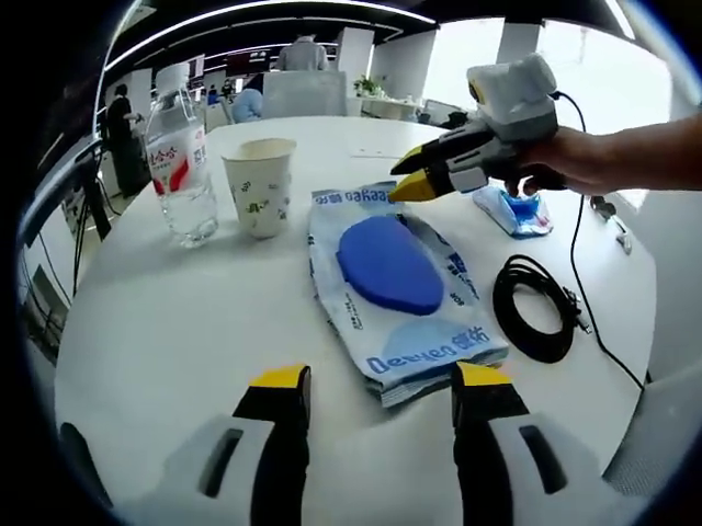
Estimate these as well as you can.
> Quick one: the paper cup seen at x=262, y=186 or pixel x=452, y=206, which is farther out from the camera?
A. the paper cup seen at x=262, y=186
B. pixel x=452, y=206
B
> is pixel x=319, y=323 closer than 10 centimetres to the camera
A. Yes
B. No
B
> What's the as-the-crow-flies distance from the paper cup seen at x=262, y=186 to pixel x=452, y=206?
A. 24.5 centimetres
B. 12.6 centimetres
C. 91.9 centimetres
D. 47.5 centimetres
A
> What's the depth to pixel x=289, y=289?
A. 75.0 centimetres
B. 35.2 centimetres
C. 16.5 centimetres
C
